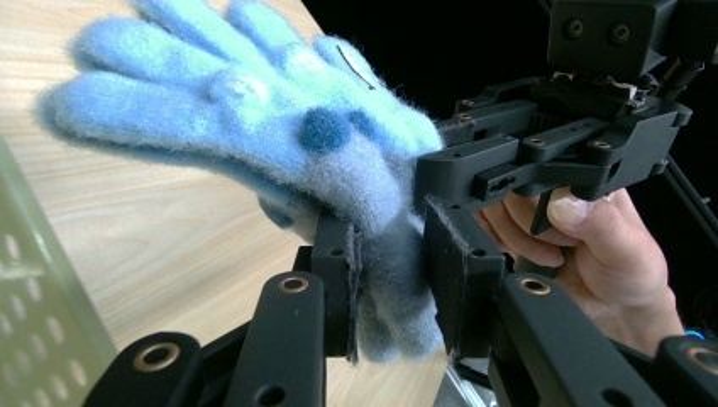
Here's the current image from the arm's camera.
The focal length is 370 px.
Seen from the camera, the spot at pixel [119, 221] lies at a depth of 212 millimetres.
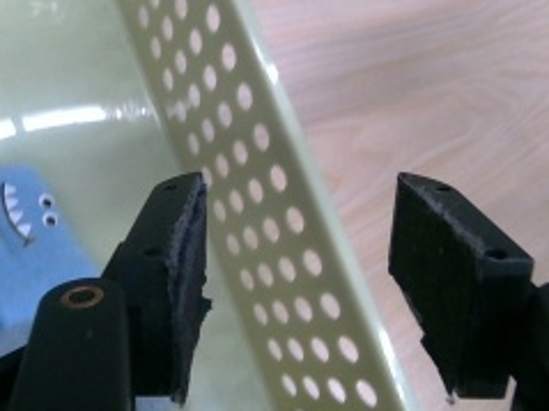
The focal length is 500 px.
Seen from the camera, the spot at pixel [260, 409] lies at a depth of 217 millimetres.
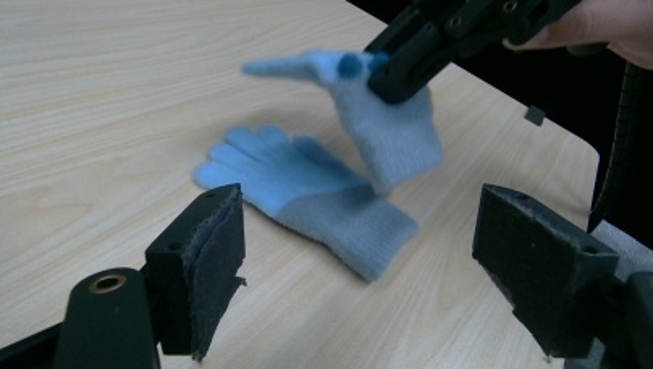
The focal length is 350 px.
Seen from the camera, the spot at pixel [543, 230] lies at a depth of 75 millimetres.
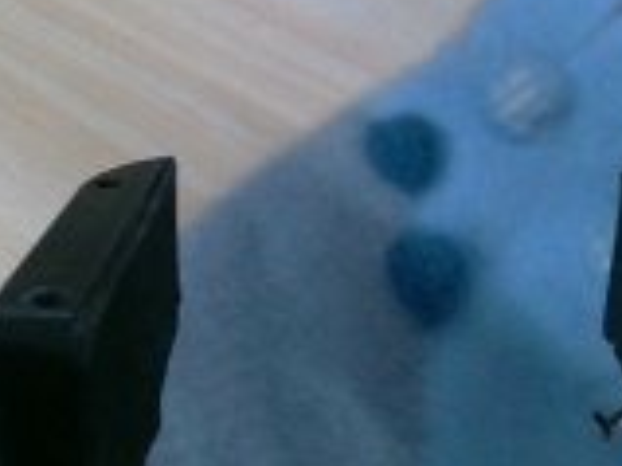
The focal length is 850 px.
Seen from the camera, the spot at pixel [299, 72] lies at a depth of 147 millimetres.
